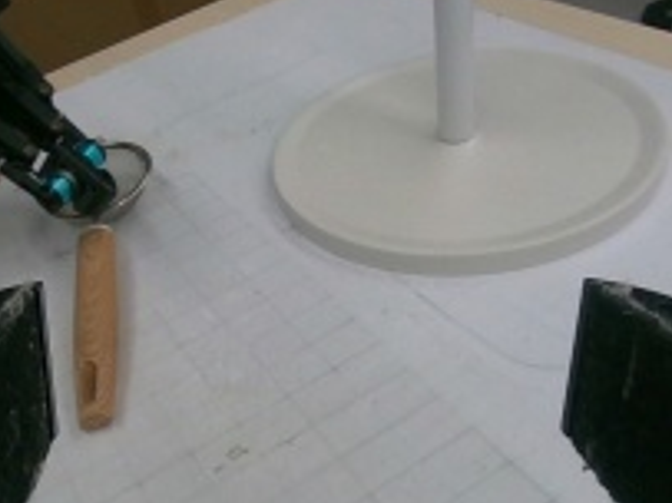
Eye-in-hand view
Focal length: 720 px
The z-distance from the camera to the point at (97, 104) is 55.1 cm.
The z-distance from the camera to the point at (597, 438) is 9.8 cm.
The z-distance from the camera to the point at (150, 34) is 66.7 cm.
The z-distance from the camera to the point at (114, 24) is 186.7 cm.
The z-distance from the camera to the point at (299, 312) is 33.8 cm.
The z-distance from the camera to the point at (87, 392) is 30.3 cm.
